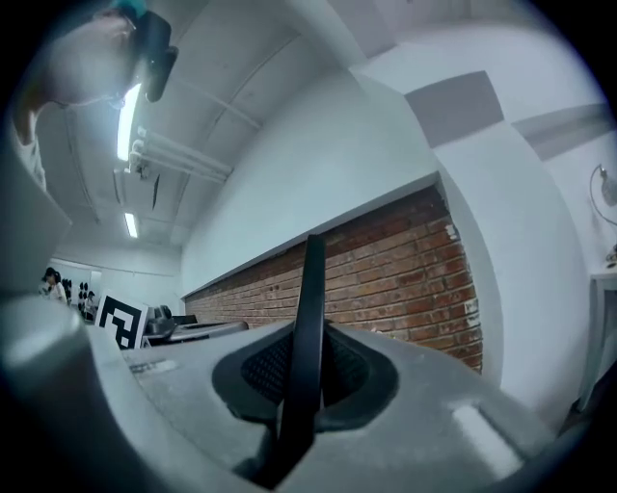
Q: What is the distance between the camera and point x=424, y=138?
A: 376 mm
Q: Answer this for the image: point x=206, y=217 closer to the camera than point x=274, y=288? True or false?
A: false
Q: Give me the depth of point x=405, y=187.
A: 504 mm
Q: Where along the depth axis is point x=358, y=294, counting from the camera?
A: 674 mm
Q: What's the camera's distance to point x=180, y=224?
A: 2868 mm
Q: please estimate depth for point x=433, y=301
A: 466 mm
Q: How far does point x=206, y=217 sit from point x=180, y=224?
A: 1583 mm
